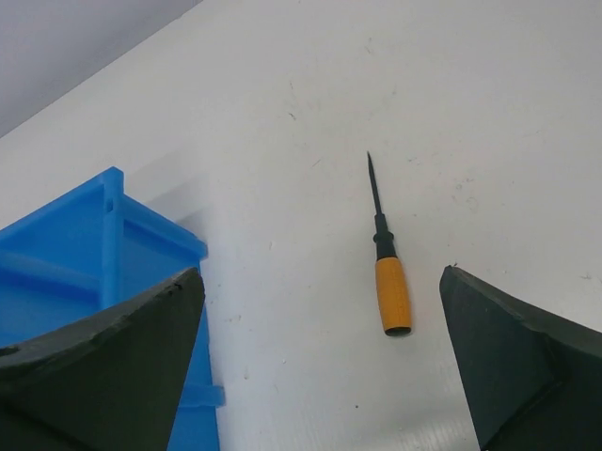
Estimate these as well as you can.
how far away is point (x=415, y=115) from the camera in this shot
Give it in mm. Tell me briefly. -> Its depth is about 349 millimeters.
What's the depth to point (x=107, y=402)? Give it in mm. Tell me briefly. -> Depth: 87 millimeters.
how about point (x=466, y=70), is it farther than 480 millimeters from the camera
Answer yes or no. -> no
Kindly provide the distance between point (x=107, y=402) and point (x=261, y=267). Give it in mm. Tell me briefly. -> About 272 millimeters apart.
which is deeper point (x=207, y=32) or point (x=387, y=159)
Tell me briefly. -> The farther one is point (x=207, y=32).
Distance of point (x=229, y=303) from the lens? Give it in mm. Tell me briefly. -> 360 millimeters or so.
